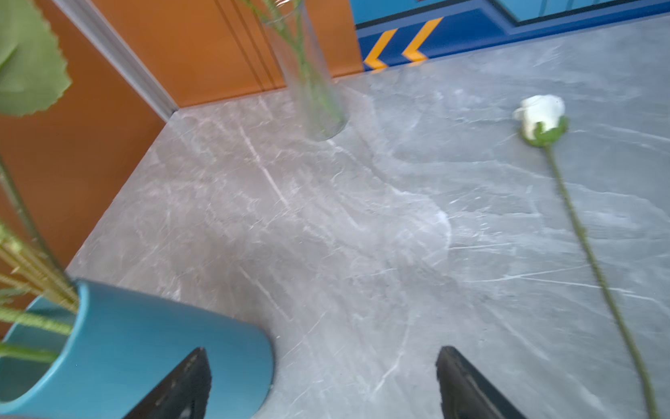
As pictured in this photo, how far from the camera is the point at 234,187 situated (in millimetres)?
516

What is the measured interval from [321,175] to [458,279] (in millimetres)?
258

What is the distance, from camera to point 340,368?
0.988ft

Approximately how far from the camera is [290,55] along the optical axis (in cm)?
40.9

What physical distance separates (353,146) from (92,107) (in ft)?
2.195

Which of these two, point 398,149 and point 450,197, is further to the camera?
point 398,149

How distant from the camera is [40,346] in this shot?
0.179m

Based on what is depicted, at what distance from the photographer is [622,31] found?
1.418ft

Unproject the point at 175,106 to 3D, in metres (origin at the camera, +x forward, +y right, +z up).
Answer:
(0.817, -0.495, 0.300)

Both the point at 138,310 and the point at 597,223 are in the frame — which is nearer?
the point at 138,310

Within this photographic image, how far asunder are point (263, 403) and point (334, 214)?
0.779 ft

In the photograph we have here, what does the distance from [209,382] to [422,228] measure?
30.9 centimetres

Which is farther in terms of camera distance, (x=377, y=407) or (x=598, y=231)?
(x=598, y=231)

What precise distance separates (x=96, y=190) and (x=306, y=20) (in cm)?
65.1

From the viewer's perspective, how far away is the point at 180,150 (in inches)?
25.61

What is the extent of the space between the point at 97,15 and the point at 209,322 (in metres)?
0.793

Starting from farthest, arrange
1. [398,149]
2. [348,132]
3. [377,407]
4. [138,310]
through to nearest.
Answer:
[348,132], [398,149], [377,407], [138,310]

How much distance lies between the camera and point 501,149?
0.383 meters

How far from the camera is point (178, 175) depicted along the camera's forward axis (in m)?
0.597

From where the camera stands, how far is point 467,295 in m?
0.302

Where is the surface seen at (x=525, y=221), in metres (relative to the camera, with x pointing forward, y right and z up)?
(0.325, 0.220, -0.013)

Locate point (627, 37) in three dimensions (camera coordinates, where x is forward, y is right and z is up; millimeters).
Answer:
(423, 439, 242)

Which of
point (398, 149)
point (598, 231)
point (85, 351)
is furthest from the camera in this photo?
point (398, 149)
